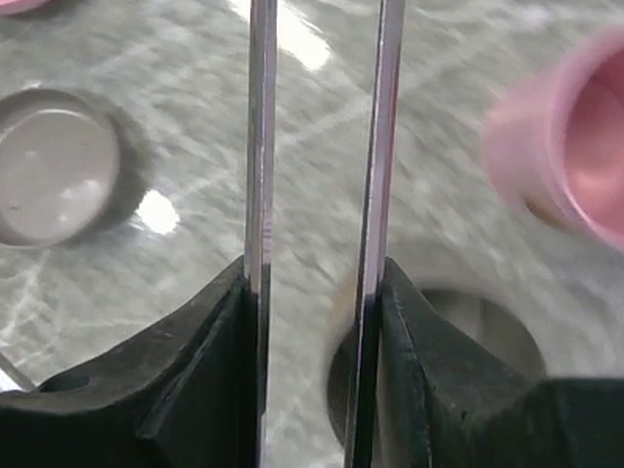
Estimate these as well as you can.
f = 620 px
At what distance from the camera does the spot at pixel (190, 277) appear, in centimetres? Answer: 44.3 cm
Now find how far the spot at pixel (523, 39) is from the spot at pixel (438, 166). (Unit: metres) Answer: 0.105 m
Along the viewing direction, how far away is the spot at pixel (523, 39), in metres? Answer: 0.410 m
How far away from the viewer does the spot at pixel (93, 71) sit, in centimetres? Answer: 43.4 cm
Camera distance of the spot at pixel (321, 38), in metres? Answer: 0.420 m
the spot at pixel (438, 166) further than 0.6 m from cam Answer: no
